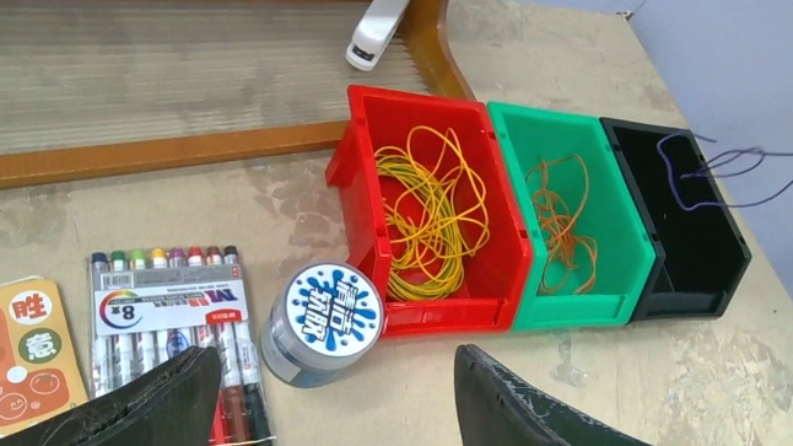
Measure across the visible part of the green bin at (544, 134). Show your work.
Physical span ~ 18.3 cm
Opposite edges: (564, 113), (587, 325)
Span in pixels = sqrt((587 - 564)**2 + (325 - 113)**2) = 213 px
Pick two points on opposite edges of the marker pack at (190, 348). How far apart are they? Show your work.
Physical span ~ 9.7 cm
Opposite edges: (90, 367), (252, 338)
Span in pixels = sqrt((252 - 90)**2 + (367 - 338)**2) = 165 px
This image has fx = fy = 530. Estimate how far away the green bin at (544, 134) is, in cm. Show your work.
Distance from the camera = focal length * physical span / span in pixels = 530 * 18.3 / 213 = 45.5 cm
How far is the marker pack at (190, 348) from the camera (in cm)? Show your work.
Distance from the camera = focal length * physical span / span in pixels = 530 * 9.7 / 165 = 31.2 cm
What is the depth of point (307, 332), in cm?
30.3
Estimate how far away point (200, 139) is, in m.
0.39
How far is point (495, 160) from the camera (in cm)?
40.5
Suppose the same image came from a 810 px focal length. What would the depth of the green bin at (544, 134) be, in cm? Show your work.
Distance from the camera = focal length * physical span / span in pixels = 810 * 18.3 / 213 = 69.6 cm
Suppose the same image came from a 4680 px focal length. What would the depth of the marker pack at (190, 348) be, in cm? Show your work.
Distance from the camera = focal length * physical span / span in pixels = 4680 * 9.7 / 165 = 275.1 cm
